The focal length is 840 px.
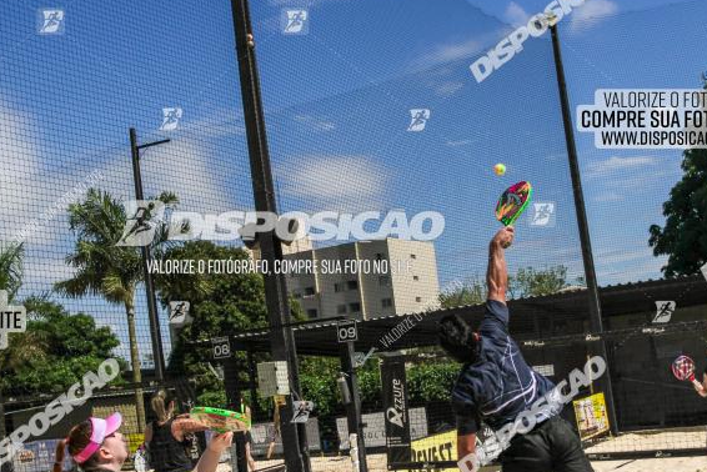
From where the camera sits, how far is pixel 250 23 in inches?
359

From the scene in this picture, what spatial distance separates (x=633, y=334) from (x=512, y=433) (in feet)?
15.6

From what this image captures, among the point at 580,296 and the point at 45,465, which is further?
the point at 45,465

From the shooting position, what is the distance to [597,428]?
15670 millimetres

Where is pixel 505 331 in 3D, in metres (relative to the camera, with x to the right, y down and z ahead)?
(0.93, 0.59, 5.27)

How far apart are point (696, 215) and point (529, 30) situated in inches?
478

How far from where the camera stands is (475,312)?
1923cm

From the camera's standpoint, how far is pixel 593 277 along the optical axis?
17.3 metres

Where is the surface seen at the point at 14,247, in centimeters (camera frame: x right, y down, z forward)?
(-359, 13, 867)

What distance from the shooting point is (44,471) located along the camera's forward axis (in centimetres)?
2219

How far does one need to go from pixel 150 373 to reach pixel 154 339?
529 inches

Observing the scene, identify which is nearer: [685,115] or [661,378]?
[685,115]

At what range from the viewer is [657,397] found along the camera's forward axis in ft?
70.3

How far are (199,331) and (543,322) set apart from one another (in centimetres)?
1840

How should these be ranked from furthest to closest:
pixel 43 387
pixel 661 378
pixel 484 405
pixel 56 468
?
pixel 43 387
pixel 661 378
pixel 484 405
pixel 56 468

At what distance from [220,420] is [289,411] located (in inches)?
197

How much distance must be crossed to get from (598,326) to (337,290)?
42978mm

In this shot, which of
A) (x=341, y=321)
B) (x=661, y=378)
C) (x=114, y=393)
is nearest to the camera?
(x=114, y=393)

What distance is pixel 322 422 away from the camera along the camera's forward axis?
24.9 meters

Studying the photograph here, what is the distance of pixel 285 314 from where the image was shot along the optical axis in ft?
29.0

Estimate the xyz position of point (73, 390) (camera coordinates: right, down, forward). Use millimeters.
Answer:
(-2771, 1525, 8109)

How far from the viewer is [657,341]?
72.5ft

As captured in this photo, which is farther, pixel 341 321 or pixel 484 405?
pixel 341 321
